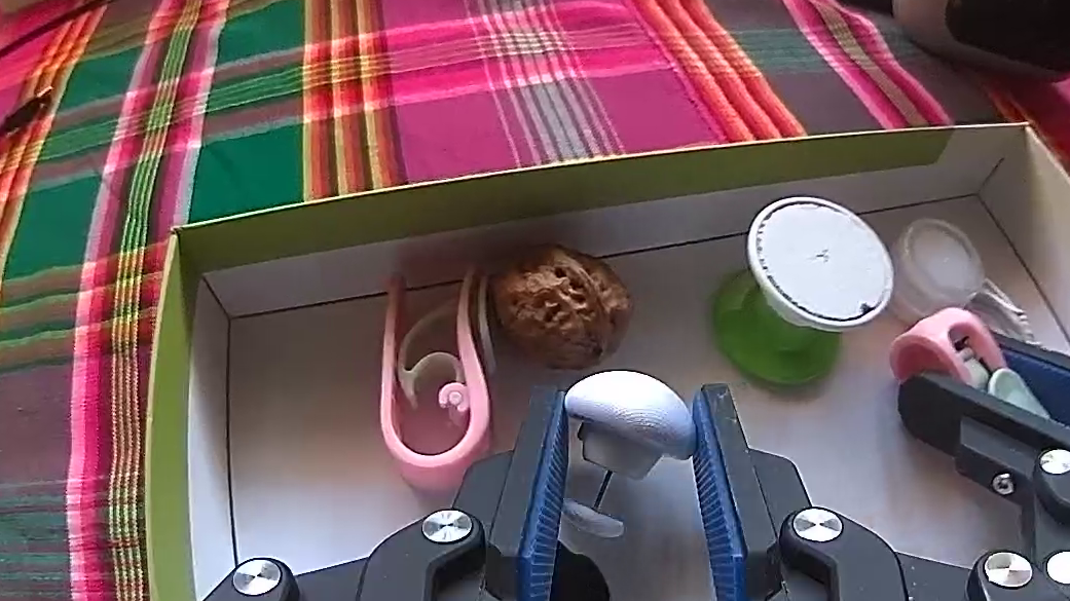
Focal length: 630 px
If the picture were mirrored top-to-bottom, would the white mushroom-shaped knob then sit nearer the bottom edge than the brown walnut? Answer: No.
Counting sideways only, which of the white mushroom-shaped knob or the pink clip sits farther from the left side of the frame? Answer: The white mushroom-shaped knob.
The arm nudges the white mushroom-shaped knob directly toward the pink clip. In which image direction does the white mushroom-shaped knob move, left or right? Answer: Left.
